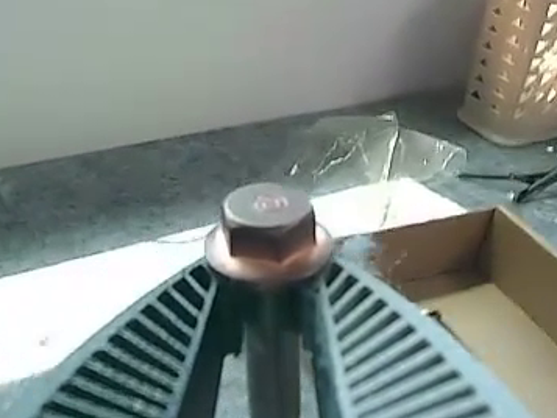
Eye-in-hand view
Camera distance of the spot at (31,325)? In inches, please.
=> 15.2 inches
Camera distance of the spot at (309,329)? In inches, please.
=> 4.4 inches
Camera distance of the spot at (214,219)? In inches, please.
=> 18.9 inches
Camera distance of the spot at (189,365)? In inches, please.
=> 4.0 inches
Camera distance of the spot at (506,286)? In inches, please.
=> 17.1 inches
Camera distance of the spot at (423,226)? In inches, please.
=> 16.3 inches
